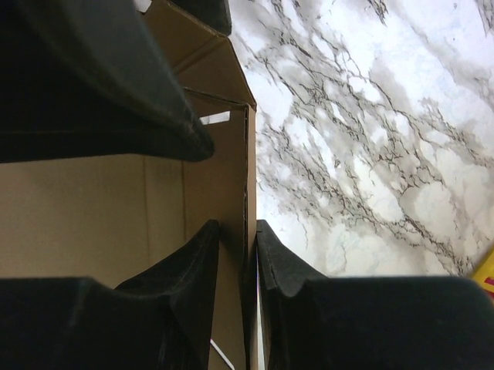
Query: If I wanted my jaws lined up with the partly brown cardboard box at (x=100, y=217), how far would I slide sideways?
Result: It comes to 3.3 inches to the left.
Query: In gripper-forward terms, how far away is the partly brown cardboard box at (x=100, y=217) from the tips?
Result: Around 0.9 inches to go.
